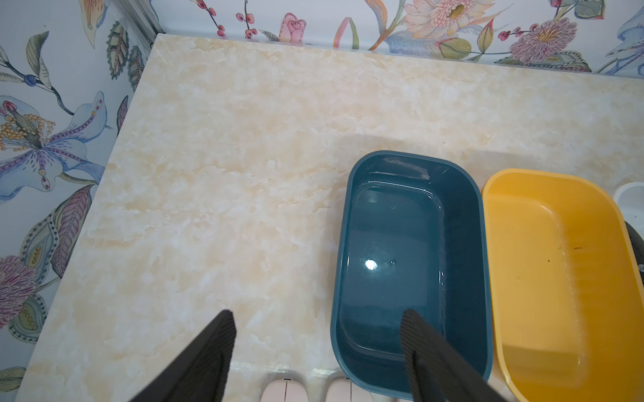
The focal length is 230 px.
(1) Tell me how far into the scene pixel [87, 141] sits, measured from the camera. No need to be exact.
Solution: 36 cm
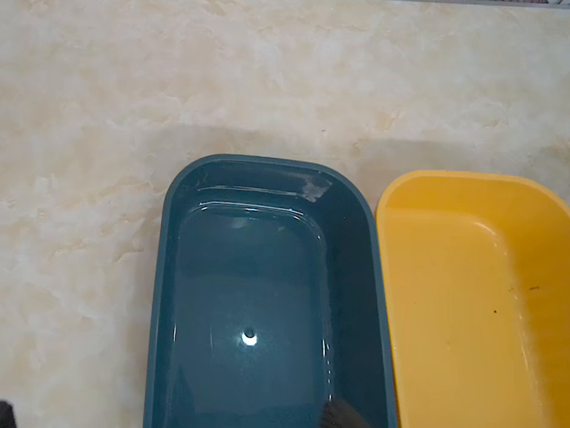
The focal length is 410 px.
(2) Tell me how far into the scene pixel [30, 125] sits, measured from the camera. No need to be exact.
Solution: 35 cm
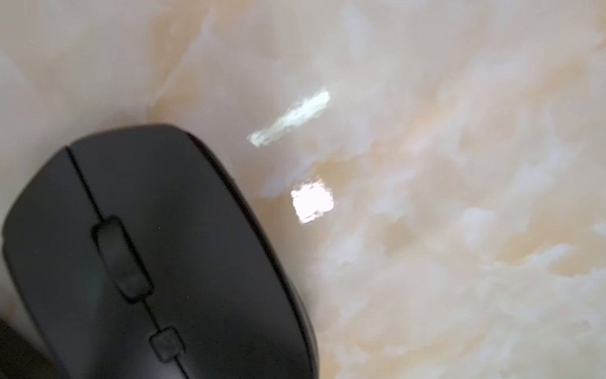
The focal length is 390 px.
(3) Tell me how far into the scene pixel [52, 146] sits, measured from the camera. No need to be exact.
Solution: 8 cm
